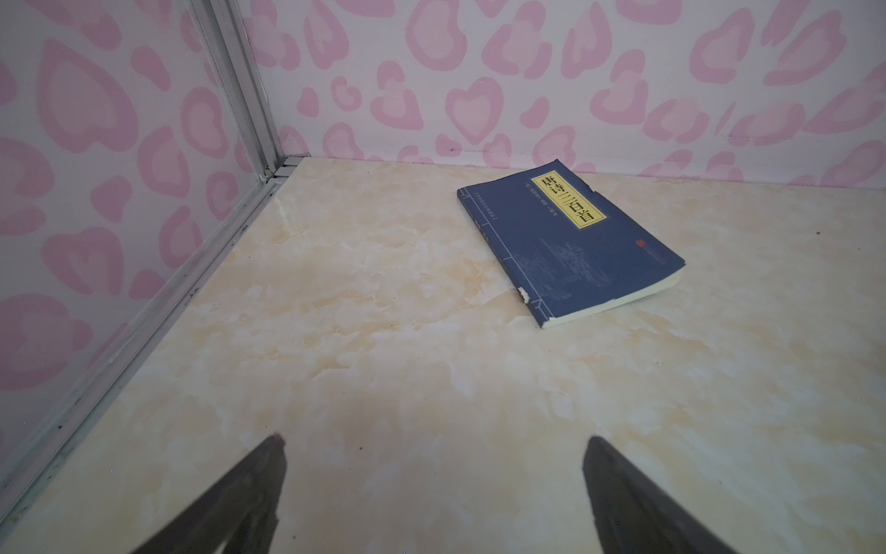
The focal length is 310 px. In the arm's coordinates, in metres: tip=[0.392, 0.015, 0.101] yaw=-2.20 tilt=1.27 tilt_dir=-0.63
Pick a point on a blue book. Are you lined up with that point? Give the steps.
Blue book: pixel (583, 260)
Spot straight below the gripper: (426, 523)
Offset right in the picture ≈ 0.137 m
Offset up in the picture ≈ 0.172 m
Picture right, in the arm's axes = (cos(yaw), sin(yaw)) = (cos(-2.20), sin(-2.20)) = (-0.589, -0.808)
Picture up, in the arm's axes = (-sin(yaw), cos(yaw)) = (0.808, -0.589)
Move = offset right × picture right + offset up × picture up = 0.137 × (-0.589, -0.808) + 0.172 × (0.808, -0.589) = (0.058, -0.212) m
Target = tip + move = (0.392, 0.015) + (0.058, -0.212) = (0.450, -0.197) m
Length of the move = √(0.058² + (-0.212)²) = 0.220 m
Lined up (within 0.02 m)? 0.220 ≥ 0.02, so no
